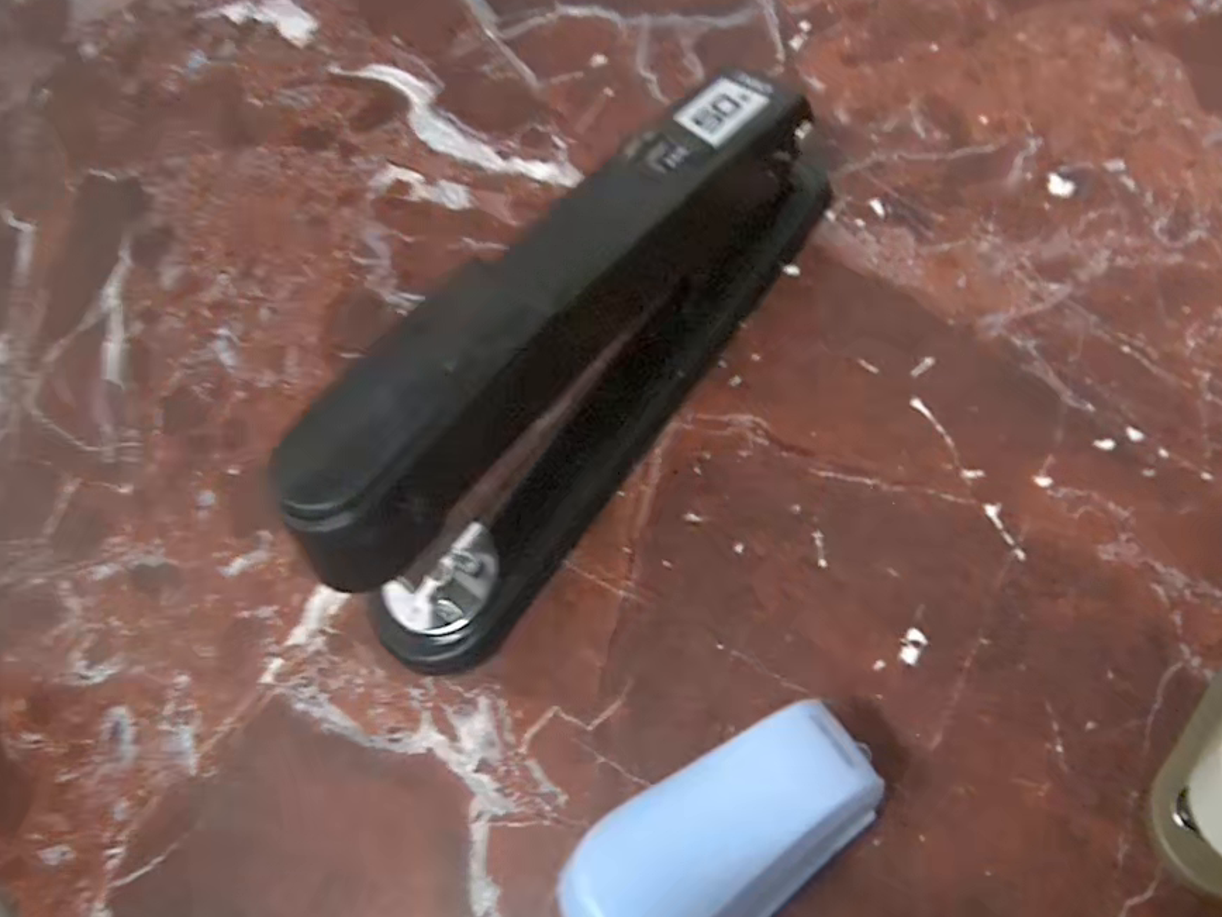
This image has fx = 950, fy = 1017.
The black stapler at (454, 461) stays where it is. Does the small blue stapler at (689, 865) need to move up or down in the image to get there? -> up
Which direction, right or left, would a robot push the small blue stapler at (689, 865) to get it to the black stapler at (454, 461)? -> left
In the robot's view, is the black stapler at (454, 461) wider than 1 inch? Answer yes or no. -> yes
